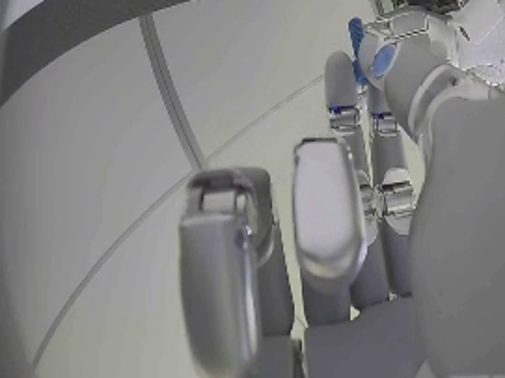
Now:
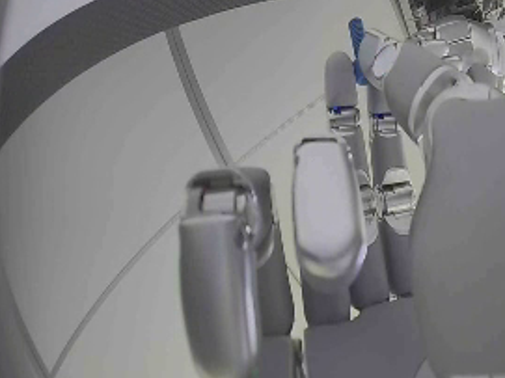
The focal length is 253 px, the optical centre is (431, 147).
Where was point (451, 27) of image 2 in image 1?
[406, 17]
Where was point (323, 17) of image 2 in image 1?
[294, 10]
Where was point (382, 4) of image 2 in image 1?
[360, 0]
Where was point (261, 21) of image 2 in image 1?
[236, 14]
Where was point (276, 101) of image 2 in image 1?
[248, 96]
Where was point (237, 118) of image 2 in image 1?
[208, 112]
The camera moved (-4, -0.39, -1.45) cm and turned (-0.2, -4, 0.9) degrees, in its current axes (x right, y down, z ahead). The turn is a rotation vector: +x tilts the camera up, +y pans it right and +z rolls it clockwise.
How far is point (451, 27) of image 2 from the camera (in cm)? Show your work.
Match in image 1: (406, 17)
Lens distortion: too large to triangulate
Depth by eye ≈ 30.8 cm
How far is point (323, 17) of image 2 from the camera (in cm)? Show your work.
Match in image 1: (294, 10)
Lens distortion: too large to triangulate
Depth by eye ≈ 106.5 cm
